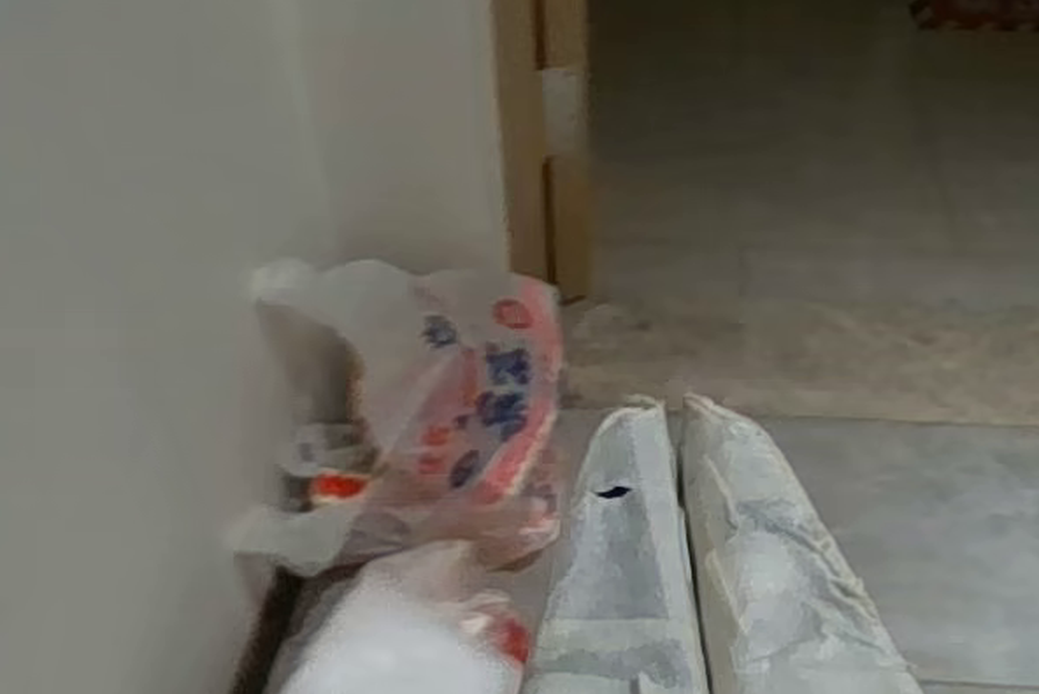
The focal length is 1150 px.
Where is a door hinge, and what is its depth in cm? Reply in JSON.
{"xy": [558, 79], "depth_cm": 125.2}
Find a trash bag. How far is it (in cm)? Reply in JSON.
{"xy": [425, 471], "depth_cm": 102.2}
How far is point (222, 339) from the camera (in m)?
0.907
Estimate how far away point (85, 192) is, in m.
0.686
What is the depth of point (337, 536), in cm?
96.7
